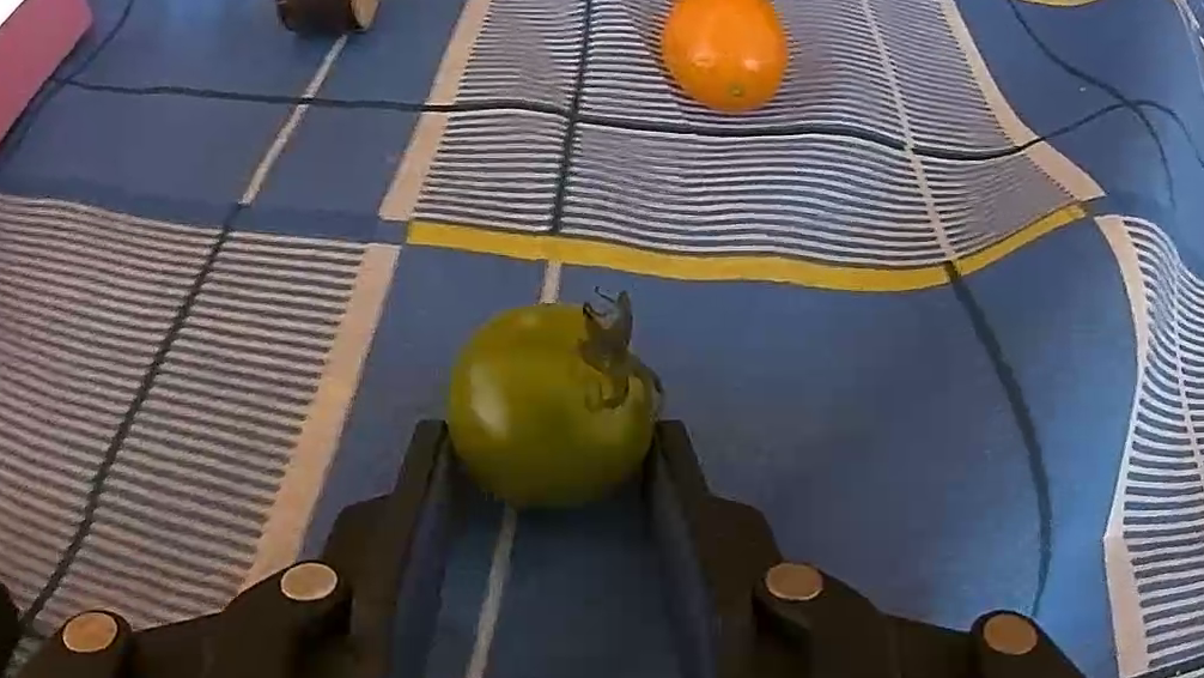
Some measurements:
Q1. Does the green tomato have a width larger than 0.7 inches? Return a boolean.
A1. true

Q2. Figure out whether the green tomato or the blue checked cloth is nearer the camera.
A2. the green tomato

